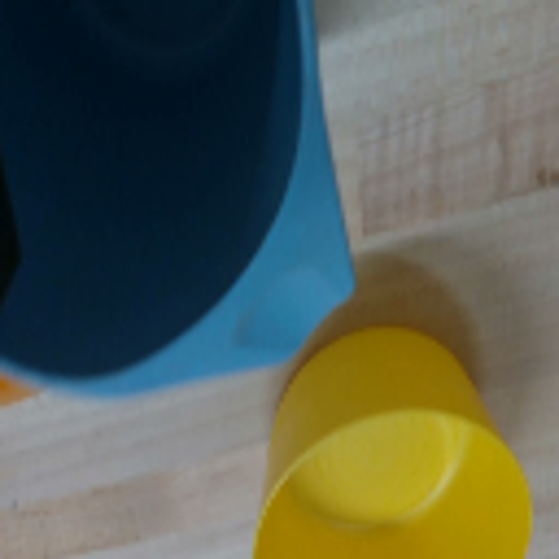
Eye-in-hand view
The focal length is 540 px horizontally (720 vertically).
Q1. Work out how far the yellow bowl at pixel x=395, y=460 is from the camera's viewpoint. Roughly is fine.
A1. 24 centimetres.

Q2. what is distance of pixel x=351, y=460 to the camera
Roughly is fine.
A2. 24 centimetres.

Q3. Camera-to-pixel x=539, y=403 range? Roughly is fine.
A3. 23 centimetres.

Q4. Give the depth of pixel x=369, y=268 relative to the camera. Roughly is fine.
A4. 20 centimetres.

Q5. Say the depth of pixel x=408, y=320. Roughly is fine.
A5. 21 centimetres.

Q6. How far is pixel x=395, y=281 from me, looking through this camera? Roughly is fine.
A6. 20 centimetres.

